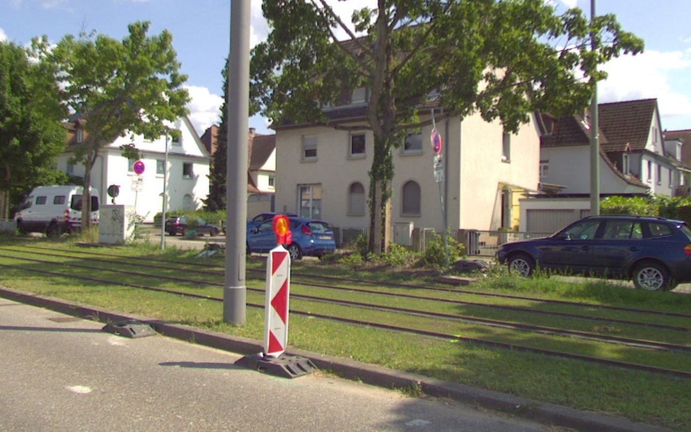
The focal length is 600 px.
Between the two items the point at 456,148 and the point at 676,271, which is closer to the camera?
the point at 676,271

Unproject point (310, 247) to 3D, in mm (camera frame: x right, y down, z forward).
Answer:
(-1149, 987, 19257)

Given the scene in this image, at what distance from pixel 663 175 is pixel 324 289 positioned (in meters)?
44.6

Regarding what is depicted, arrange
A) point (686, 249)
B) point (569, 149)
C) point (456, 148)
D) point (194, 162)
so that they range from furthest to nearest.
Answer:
point (194, 162), point (569, 149), point (456, 148), point (686, 249)

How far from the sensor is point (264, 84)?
63.2ft

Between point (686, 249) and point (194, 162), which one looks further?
point (194, 162)

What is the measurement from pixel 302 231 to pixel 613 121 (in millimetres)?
36023

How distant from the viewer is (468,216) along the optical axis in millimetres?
29062

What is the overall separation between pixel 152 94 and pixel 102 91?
2597 millimetres

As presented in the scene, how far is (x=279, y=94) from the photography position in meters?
20.1

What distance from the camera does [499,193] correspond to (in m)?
31.9

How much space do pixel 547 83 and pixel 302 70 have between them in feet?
23.8

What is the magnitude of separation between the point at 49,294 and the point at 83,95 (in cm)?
1728

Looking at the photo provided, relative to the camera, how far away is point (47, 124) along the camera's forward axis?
31350 mm

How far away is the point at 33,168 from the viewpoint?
32.9 m

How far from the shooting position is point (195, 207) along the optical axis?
54.1m

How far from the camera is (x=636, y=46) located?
1366 cm

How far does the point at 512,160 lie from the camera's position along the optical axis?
109 feet

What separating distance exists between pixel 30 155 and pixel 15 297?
24281 millimetres

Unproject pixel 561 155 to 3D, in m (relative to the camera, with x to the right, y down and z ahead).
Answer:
(14.60, -4.00, 41.85)

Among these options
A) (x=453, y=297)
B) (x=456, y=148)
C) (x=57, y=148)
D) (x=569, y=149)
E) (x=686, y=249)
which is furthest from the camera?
(x=569, y=149)

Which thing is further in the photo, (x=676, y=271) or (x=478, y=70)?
(x=478, y=70)

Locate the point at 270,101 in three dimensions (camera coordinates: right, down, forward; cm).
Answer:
(-245, -362, 1931)
